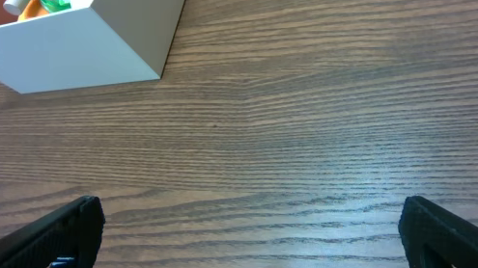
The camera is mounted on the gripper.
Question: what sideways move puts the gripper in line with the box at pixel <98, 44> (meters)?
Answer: 0.120 m left

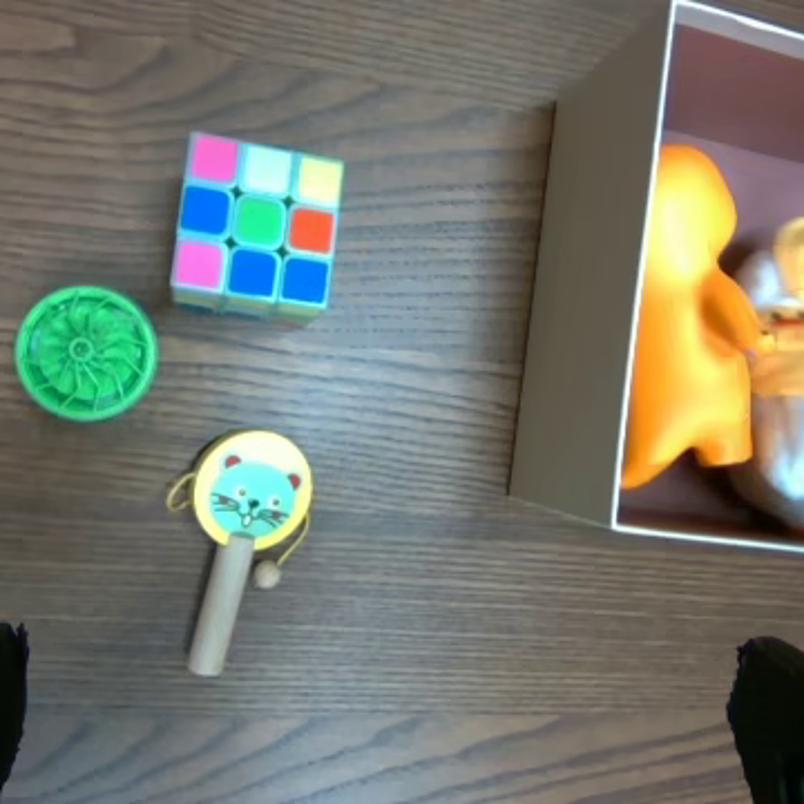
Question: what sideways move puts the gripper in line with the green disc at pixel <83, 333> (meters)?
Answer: 0.113 m left

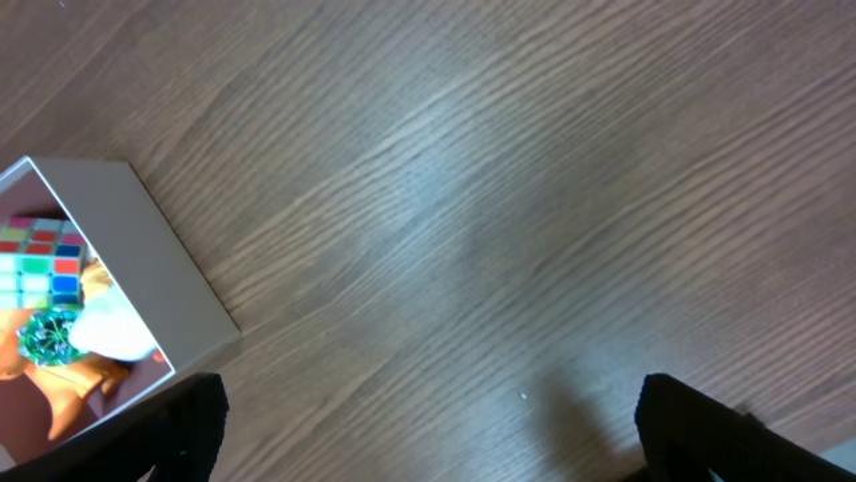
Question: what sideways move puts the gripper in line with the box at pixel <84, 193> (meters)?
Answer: 0.265 m left

